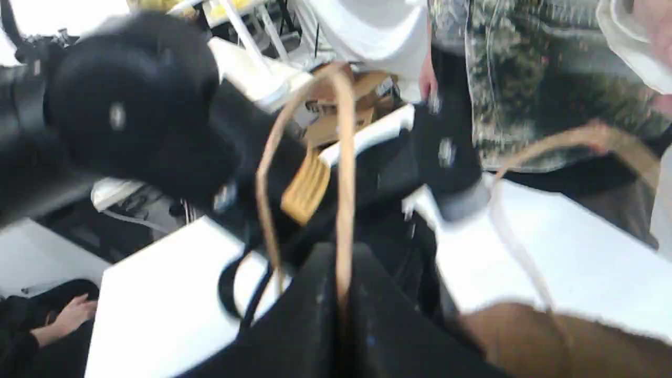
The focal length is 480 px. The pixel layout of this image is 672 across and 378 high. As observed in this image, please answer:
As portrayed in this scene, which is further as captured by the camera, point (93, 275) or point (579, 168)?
point (93, 275)

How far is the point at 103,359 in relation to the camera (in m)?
0.737

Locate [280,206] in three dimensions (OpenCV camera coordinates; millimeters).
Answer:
(-31, 23, 246)

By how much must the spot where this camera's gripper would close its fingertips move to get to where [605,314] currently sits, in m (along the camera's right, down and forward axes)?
(0.269, 0.126, 0.368)

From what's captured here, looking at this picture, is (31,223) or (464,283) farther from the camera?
(31,223)

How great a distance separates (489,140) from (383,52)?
1.985 meters

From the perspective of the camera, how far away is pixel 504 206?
26.62 inches

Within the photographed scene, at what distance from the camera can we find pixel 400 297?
0.289 ft

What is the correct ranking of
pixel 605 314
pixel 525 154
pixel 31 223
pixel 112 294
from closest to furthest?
pixel 605 314 → pixel 525 154 → pixel 112 294 → pixel 31 223

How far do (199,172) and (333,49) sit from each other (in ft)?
10.483

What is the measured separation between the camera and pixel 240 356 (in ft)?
0.216

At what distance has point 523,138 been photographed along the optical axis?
2.036 feet

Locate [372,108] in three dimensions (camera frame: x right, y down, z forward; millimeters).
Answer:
(195, -313, 2852)

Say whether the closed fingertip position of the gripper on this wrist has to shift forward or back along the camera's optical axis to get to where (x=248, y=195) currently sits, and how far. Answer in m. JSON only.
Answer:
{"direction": "forward", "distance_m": 0.124}

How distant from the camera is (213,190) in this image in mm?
243

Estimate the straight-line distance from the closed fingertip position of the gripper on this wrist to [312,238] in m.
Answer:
0.125

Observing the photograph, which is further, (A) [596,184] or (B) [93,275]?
(B) [93,275]

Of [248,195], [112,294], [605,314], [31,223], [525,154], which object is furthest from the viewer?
[31,223]

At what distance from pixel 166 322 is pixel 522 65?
635mm

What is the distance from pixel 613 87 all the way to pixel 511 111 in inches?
4.48

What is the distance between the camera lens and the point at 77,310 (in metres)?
1.315

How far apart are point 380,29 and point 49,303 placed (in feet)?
6.138

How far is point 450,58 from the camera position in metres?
0.668

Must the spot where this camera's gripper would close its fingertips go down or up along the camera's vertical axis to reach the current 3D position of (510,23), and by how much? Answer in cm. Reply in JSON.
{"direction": "up", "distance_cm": 19.0}

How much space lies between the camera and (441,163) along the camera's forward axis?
0.251 meters

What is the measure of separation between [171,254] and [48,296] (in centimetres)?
82.2

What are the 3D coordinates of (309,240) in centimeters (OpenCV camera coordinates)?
(-1.6, 4.1, 24.5)
